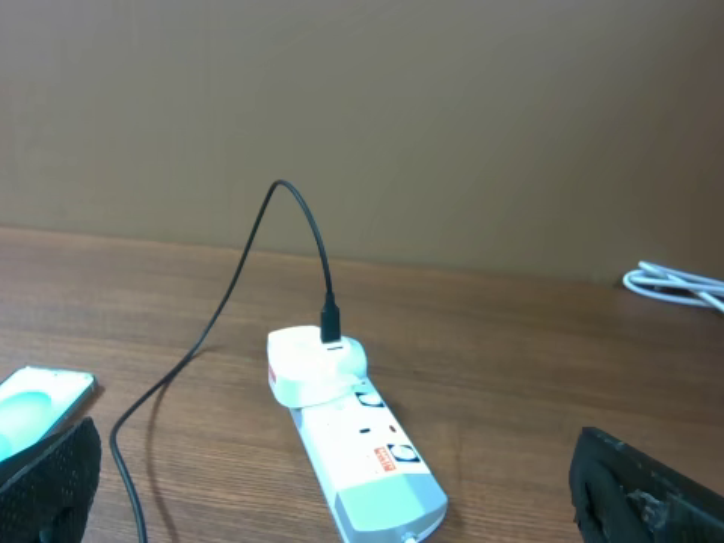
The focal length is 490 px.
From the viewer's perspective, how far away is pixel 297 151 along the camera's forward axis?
0.592 metres

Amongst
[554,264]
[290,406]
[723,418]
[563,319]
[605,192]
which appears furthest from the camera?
[554,264]

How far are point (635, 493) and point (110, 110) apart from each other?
2.159 ft

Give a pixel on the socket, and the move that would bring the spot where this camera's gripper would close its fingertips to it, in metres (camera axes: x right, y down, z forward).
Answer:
[364, 451], offset (0.006, 0.080, 0.216)

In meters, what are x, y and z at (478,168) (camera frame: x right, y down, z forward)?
(0.138, -0.123, 0.589)

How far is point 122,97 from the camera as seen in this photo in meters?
0.575

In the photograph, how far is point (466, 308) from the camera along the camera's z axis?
0.550 metres

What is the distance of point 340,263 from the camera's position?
0.634 m

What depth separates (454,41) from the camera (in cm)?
53.0

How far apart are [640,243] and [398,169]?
312mm

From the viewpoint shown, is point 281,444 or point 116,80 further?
point 116,80

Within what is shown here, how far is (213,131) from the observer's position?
1.925 feet

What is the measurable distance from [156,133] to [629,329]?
59.1 cm

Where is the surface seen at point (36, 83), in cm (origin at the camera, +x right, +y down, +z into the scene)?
(-39.8, -23.0, 57.3)

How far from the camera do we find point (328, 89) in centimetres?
55.9

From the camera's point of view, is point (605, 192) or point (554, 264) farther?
point (554, 264)

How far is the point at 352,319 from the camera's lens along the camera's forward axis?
50.9 centimetres

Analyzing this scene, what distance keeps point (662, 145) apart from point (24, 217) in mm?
815
